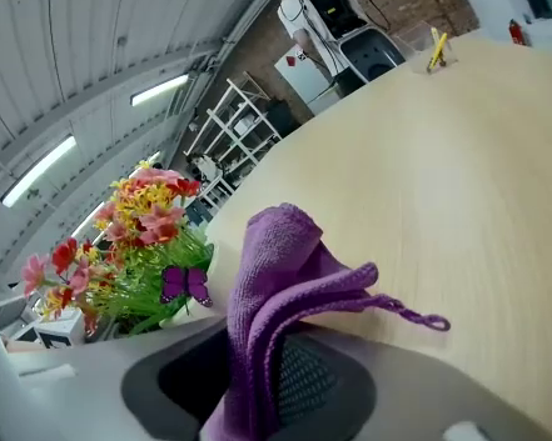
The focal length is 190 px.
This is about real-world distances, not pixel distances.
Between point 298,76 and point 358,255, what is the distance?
141.86 inches

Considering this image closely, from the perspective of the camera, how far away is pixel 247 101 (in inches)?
136.30

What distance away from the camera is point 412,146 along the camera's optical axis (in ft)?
0.771

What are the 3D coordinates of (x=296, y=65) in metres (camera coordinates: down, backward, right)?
(-2.568, -2.656, 0.392)

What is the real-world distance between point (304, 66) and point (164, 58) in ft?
7.810

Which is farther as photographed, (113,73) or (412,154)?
(113,73)

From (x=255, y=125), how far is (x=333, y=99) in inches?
73.96

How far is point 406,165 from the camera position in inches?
8.71

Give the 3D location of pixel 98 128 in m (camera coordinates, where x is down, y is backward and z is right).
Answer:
(-1.739, -2.364, -3.164)

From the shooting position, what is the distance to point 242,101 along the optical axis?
4.081 meters

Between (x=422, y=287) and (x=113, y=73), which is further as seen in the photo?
(x=113, y=73)

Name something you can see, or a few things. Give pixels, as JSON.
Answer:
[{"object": "purple cloth", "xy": [278, 282]}]

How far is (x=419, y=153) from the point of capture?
21.6 centimetres

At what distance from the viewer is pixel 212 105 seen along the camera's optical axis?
4.637 metres

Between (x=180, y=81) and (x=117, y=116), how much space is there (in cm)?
142.2

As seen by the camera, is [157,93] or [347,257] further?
[157,93]

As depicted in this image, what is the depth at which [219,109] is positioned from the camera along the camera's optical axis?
162.04 inches

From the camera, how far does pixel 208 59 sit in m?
3.252
